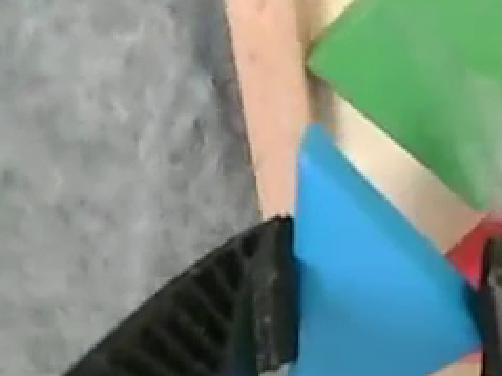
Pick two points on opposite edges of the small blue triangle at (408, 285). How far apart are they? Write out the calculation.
Physical span ≈ 2.3 cm
Endpoints: (300, 283), (470, 287)
Span in pixels = √((470 - 300)² + (287 - 283)²) = 170 px
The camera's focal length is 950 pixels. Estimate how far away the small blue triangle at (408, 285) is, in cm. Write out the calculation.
Depth = focal length · physical span / span in pixels = 950 · 2.3 / 170 = 12.9 cm
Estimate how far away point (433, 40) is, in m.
0.14
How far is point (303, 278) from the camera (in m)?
0.12
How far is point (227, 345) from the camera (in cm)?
10.3
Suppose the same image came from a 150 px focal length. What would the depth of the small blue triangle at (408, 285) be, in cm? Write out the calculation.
Depth = focal length · physical span / span in pixels = 150 · 2.3 / 170 = 2.0 cm
